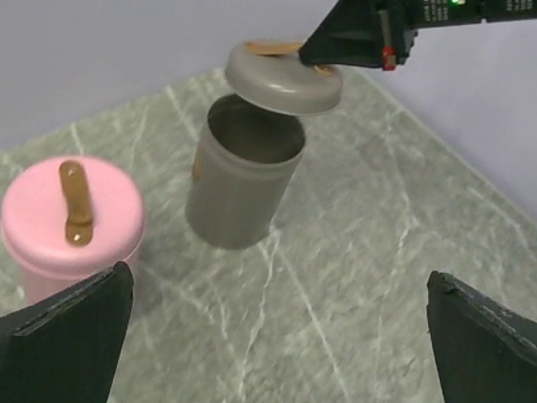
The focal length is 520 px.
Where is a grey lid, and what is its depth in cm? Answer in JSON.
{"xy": [279, 84], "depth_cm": 43.6}
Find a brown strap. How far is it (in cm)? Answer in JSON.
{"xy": [74, 180], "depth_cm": 41.3}
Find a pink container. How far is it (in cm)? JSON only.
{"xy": [33, 213], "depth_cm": 39.1}
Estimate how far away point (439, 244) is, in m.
0.727
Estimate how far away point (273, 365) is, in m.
0.552
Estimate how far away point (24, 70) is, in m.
0.551
